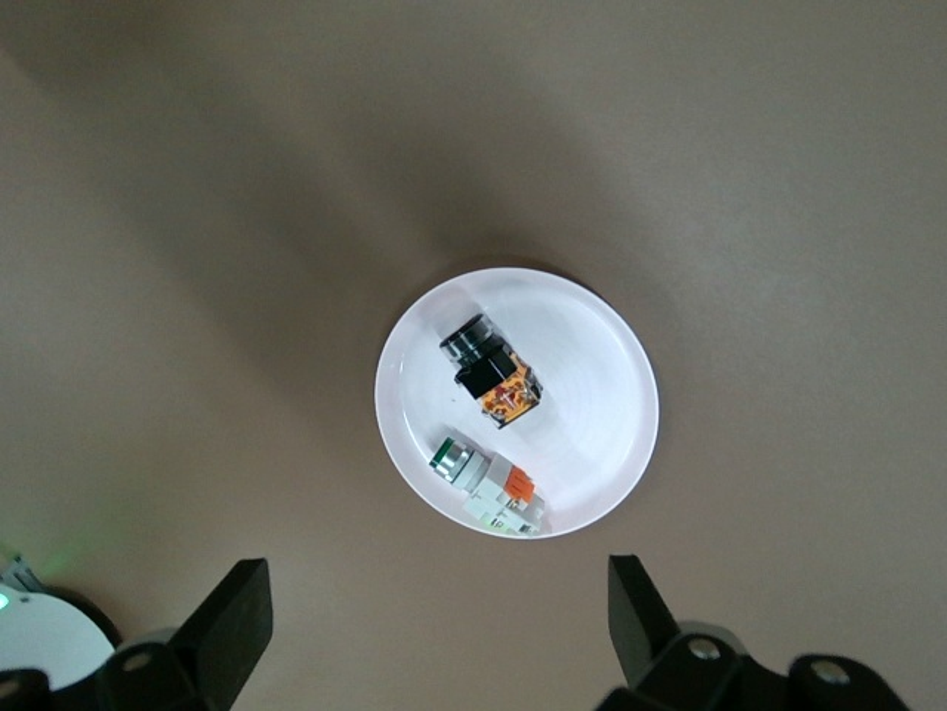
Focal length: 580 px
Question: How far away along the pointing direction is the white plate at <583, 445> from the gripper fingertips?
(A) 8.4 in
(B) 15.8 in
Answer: A

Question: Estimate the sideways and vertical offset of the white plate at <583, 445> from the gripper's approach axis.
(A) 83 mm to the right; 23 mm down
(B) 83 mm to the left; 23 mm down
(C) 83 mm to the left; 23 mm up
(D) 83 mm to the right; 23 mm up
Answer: A

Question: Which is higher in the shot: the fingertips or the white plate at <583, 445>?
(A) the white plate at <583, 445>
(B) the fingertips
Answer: A

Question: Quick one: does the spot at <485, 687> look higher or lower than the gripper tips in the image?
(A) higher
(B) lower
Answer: B

